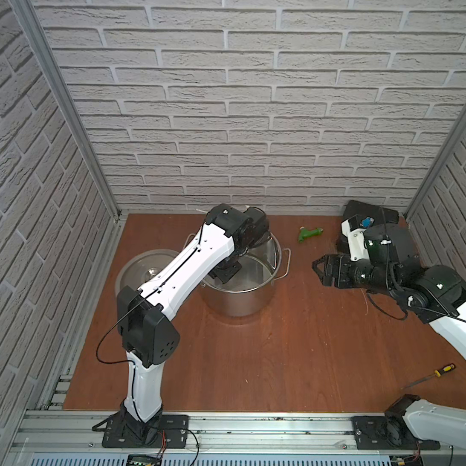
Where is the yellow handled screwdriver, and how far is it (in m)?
(436, 374), 0.845 m
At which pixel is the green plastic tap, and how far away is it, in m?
(304, 233), 1.155 m
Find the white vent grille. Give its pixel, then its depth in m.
(111, 465), 0.713 m
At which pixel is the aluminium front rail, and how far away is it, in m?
(227, 434), 0.766 m
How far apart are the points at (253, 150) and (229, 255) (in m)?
0.585
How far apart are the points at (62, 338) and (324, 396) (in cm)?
78.1
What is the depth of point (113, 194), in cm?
120.1
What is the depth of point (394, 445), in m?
0.729
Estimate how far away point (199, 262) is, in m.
0.527
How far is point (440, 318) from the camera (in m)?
0.445
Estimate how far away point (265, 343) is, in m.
0.903
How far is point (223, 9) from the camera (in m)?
0.743
